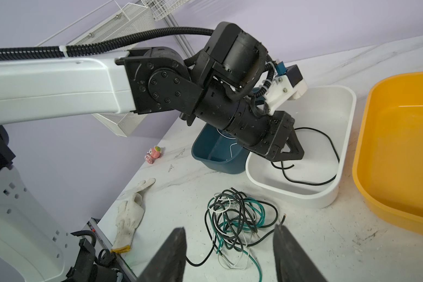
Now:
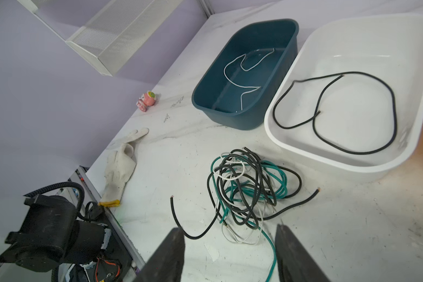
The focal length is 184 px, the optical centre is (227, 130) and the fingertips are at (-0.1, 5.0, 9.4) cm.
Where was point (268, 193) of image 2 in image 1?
[250, 223]
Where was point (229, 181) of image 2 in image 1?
[222, 216]
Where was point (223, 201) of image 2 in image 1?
[218, 233]
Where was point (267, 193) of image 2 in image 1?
[249, 223]
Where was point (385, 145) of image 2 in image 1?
[332, 178]
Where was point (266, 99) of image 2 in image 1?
[247, 148]
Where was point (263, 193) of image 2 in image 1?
[247, 223]
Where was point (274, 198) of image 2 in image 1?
[255, 226]
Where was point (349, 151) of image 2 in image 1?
[310, 184]
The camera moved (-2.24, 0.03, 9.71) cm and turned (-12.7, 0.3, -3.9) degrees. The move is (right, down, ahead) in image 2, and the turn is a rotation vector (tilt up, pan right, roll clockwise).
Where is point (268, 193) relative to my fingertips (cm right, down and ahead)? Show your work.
In image 1: (250, 223)
Lens distortion: small, but non-square pixels can throw off triangulation
Depth by eye ≈ 26.1 cm
Right of the camera ≈ 5.7 cm
Down from the camera ≈ 8.4 cm
Offset = (right, down, depth) - fingertips = (5.7, 8.4, 26.1) - (-0.1, 5.0, 9.4) = (5.8, 3.4, 16.7) cm
Would the fingertips close on that exact spot? no
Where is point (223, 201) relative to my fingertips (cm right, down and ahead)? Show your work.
In image 1: (218, 233)
Lens distortion: small, but non-square pixels can throw off triangulation
Depth by eye ≈ 25.2 cm
Right of the camera ≈ -0.6 cm
Down from the camera ≈ 9.1 cm
Offset = (right, down, depth) - fingertips = (-0.6, 9.1, 25.2) - (-0.1, 5.0, 9.4) = (-0.5, 4.1, 15.8) cm
Would the fingertips close on that exact spot? no
